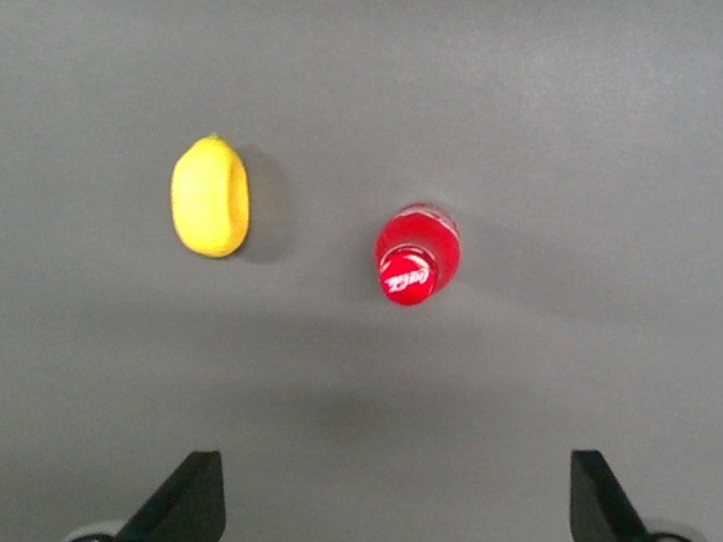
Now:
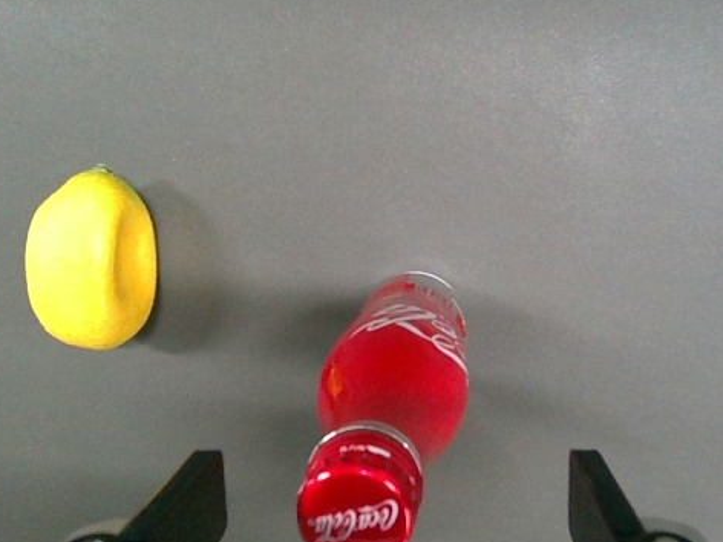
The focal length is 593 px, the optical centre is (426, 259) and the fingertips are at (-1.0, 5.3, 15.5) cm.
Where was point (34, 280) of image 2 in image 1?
[178, 208]
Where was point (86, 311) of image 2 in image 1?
[213, 227]
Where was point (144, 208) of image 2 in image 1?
[241, 163]
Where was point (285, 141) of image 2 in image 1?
[334, 114]
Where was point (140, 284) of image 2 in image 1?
[241, 212]
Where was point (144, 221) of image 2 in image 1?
[242, 171]
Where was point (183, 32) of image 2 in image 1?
[262, 42]
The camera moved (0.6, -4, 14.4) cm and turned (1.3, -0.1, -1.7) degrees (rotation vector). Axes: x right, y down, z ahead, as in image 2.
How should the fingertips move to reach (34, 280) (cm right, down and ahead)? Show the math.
Match in image 1: (178, 208)
Lens distortion: small
Corrected for the turn = (178, 208) rotated by (-1.3, 0.1, 1.7) degrees = (181, 214)
Disparity in x = 181 - 34 = 147 px
Pixels from centre = 181 - 426 = -245 px
Depth = (focal length * move right - pixels from centre * move ahead) / disparity = (593 * 0.6 - (-245) * 14.4) / 147 = (355.8 - (-3528)) / 147 = 3883.8 / 147 = 26.4 cm
Right of the camera ~ -17.7 cm
Down from the camera ~ 1.0 cm
From the fingertips = (right, down, depth) - fingertips = (-17.7, 1.0, 26.4) - (-1.0, 5.3, 15.5) = (-16.7, -4.3, 10.9) cm
Would closing now pinch that exact spot? no
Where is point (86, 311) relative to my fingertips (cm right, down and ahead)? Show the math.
Match in image 1: (213, 227)
Lens distortion: small
Corrected for the turn = (213, 227) rotated by (-1.3, 0.1, 1.7) degrees = (215, 234)
Disparity in x = 215 - 86 = 129 px
Pixels from centre = 215 - 426 = -211 px
Depth = (focal length * move right - pixels from centre * move ahead) / disparity = (593 * 0.6 - (-211) * 14.4) / 129 = (355.8 - (-3038.4)) / 129 = 3394.2 / 129 = 26.3 cm
Right of the camera ~ -15.2 cm
Down from the camera ~ 2.4 cm
From the fingertips = (right, down, depth) - fingertips = (-15.2, 2.4, 26.3) - (-1.0, 5.3, 15.5) = (-14.2, -2.9, 10.8) cm
Would closing now pinch that exact spot? no
